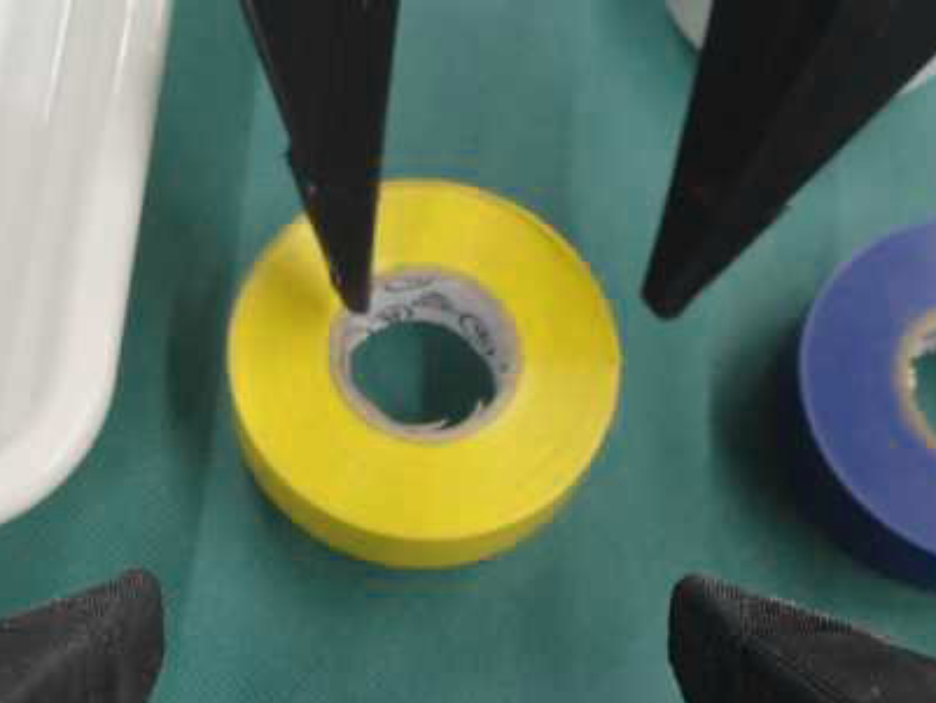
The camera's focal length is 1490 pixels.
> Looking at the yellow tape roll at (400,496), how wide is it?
7.2 cm
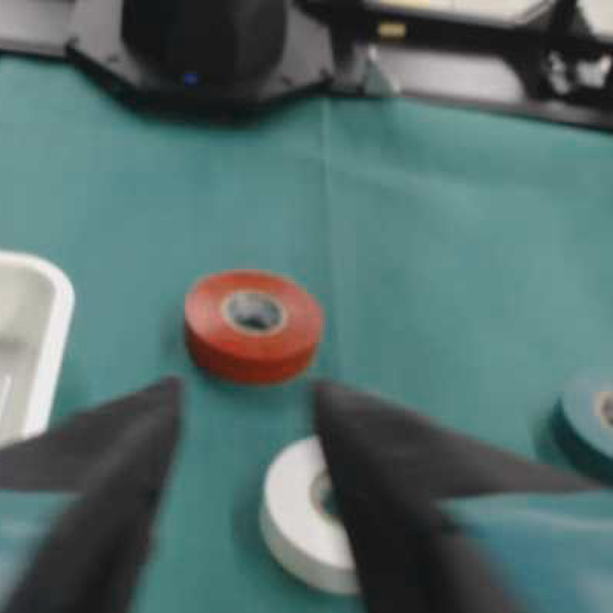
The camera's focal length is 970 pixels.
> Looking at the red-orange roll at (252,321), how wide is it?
7.1 cm
